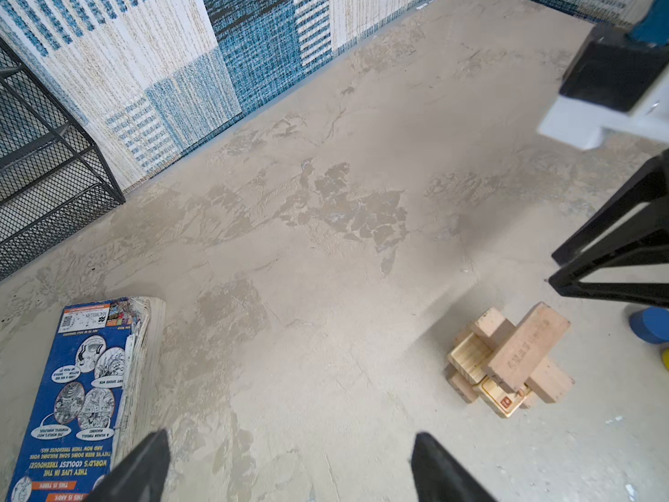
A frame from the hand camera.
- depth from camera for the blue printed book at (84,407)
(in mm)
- 289mm, roughly.
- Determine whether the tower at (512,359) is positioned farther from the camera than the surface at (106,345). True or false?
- false
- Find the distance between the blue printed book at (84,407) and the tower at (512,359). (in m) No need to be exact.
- About 0.41m apart.
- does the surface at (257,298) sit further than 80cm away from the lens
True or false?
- false
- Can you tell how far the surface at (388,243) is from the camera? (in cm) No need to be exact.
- Somewhere near 40cm.
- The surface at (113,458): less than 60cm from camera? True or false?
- true
